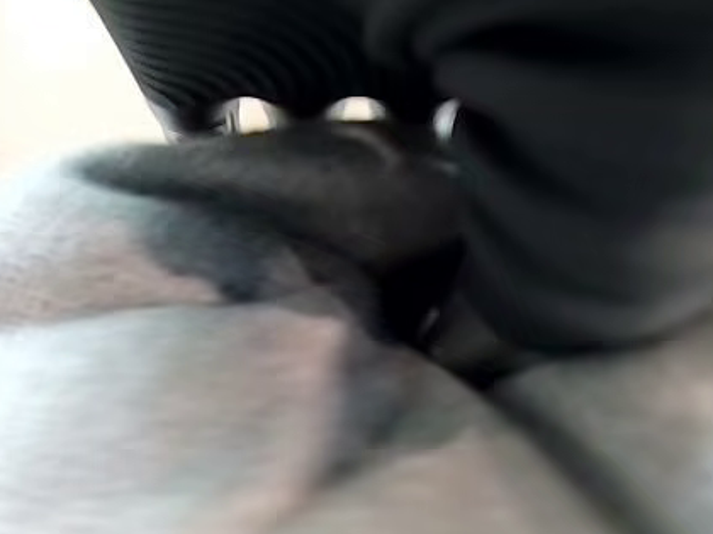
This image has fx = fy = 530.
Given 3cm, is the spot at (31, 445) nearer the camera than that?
No.
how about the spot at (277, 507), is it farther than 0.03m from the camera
Yes.
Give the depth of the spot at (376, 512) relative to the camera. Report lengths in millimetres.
~67mm.
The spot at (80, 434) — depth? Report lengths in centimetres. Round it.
~7cm.
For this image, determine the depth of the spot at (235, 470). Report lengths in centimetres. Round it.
~7cm.
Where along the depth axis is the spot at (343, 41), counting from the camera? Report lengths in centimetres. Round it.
~8cm.
